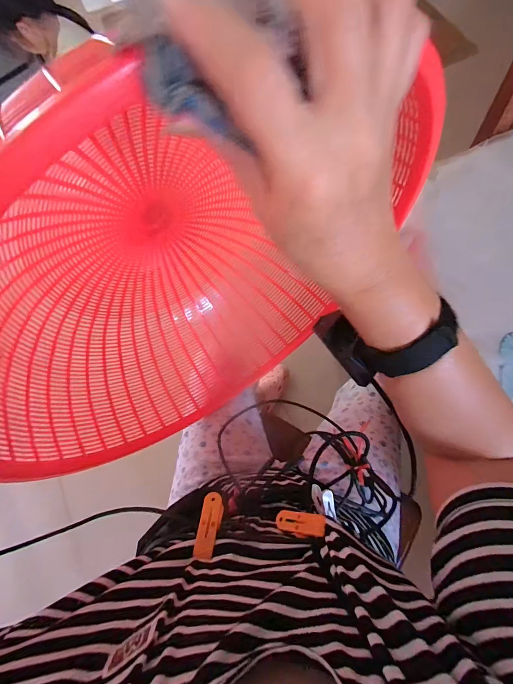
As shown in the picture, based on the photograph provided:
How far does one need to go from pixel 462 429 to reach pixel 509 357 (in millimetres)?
214

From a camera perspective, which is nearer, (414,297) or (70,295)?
(414,297)

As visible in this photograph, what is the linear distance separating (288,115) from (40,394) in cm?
44.5

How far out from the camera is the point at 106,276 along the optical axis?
48.3cm

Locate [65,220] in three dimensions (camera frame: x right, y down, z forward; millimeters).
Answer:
(-221, -141, 373)

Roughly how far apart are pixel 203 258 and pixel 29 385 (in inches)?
13.33

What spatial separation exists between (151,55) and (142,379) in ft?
1.688

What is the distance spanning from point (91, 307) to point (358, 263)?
432 mm

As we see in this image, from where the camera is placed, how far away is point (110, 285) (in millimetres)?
497

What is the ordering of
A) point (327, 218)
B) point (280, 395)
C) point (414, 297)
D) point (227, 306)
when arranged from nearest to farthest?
point (327, 218)
point (414, 297)
point (227, 306)
point (280, 395)

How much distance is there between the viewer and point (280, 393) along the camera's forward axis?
1128mm

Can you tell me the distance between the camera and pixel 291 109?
0.120 m

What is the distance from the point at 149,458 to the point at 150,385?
78.6cm

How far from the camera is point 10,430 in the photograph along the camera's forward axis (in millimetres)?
352

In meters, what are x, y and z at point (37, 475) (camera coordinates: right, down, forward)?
(-0.244, 0.149, 0.358)

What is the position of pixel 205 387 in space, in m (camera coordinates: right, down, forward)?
(-0.102, 0.091, 0.637)

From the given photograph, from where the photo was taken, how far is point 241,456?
23.05 inches

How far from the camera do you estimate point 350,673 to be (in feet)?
0.601

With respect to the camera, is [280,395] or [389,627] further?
[280,395]

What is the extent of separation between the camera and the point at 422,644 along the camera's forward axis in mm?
188

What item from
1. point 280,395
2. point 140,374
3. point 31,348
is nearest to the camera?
point 31,348

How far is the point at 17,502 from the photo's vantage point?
99.1cm

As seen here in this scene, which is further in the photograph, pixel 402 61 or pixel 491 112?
pixel 491 112
